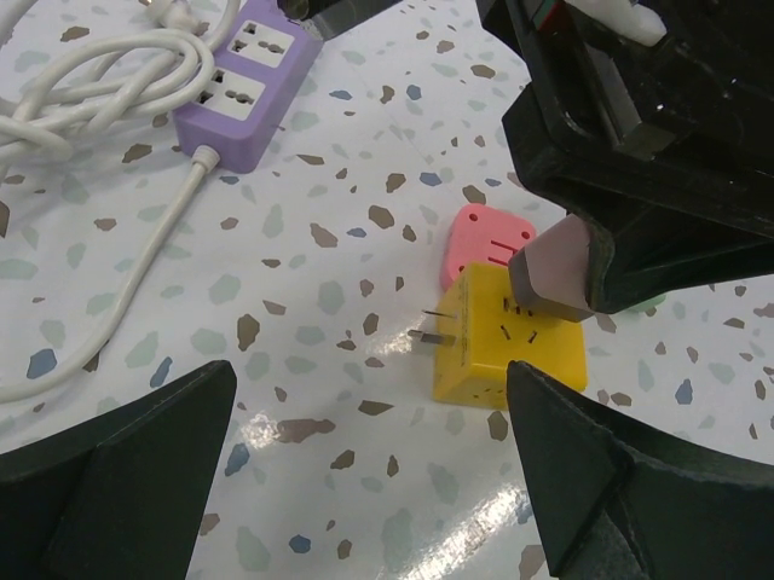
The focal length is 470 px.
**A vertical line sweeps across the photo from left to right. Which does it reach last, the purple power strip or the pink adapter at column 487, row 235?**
the pink adapter

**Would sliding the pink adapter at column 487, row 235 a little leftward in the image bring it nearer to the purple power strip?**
yes

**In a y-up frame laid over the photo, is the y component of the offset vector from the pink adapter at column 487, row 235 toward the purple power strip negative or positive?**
positive

